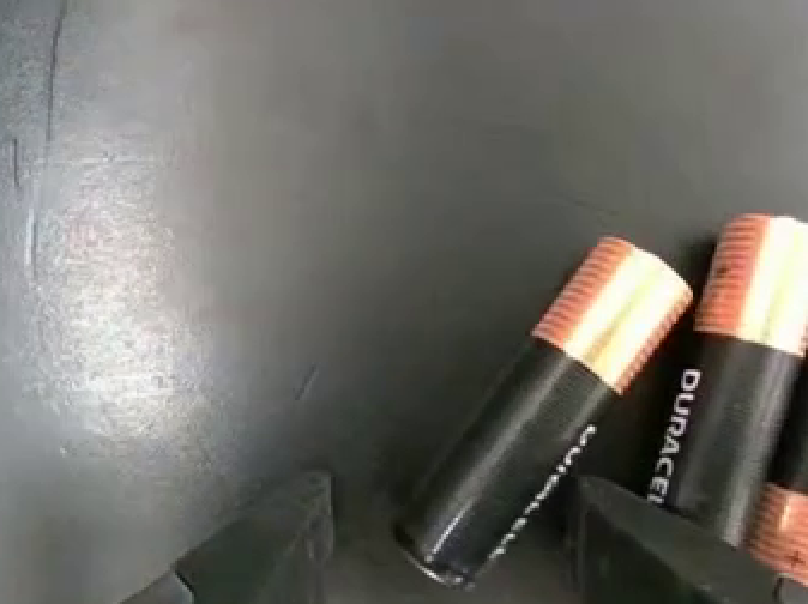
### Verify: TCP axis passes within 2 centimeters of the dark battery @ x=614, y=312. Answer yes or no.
No

